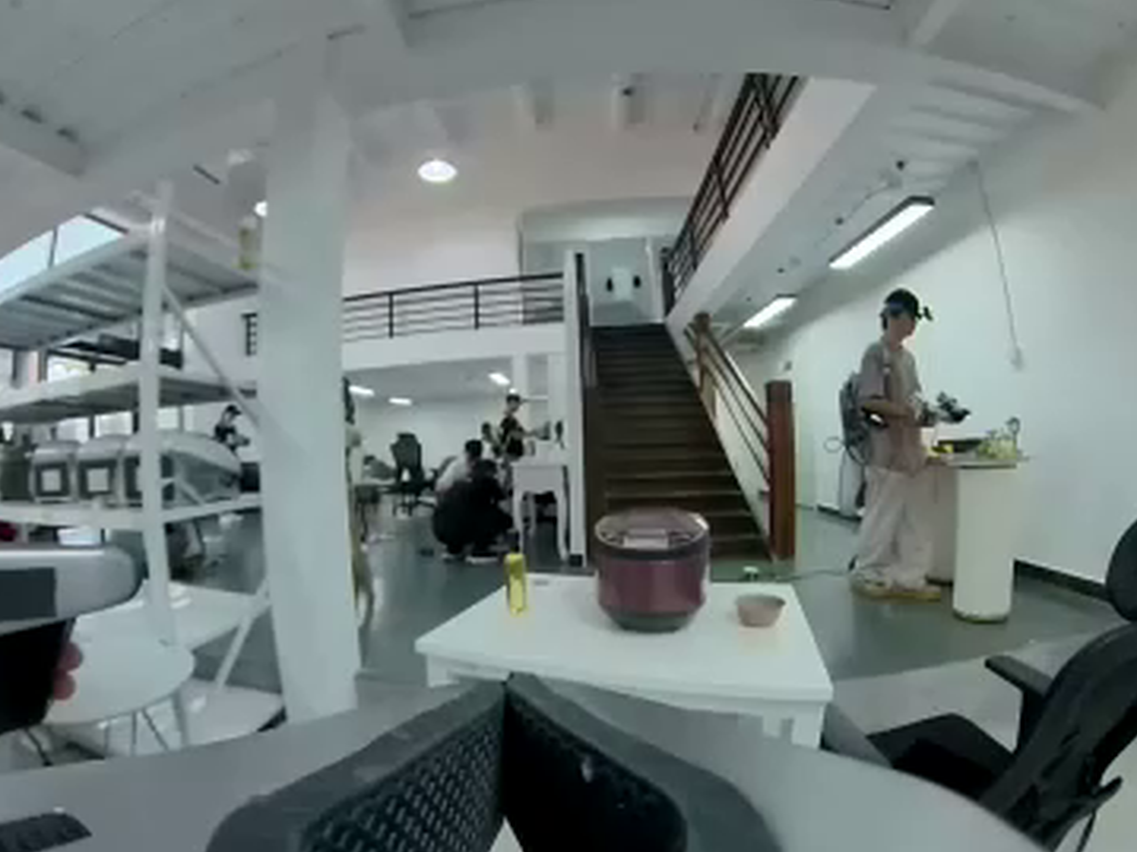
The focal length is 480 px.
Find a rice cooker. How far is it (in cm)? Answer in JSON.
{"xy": [650, 568], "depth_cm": 90.1}
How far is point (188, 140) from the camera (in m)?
1.734
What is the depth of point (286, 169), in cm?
156.6
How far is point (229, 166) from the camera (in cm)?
597.6
